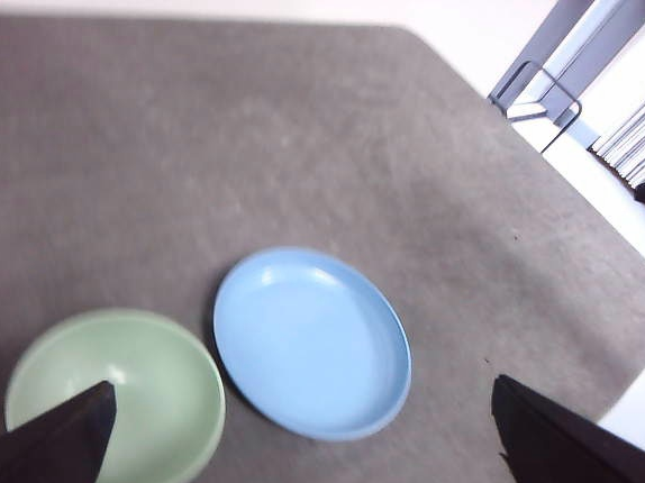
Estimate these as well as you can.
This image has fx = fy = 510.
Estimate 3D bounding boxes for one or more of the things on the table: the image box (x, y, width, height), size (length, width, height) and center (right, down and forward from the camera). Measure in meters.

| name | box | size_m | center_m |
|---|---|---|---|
| blue plate | [214, 248, 197, 192] | [0.195, 0.186, 0.022] | [-0.008, 0.092, 0.486] |

